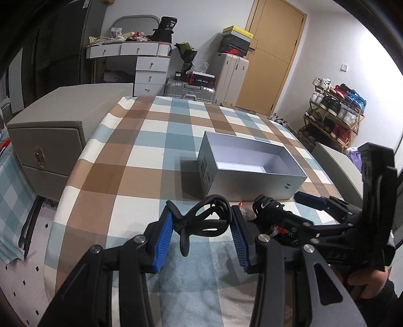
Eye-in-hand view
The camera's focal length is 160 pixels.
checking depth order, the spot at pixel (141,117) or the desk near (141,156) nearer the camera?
desk near (141,156)
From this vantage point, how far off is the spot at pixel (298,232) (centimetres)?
12.5
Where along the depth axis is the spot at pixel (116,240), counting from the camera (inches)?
5.9
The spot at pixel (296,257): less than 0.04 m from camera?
no
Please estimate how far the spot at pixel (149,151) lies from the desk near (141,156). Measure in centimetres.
2.1
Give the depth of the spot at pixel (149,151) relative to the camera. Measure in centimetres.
28.3
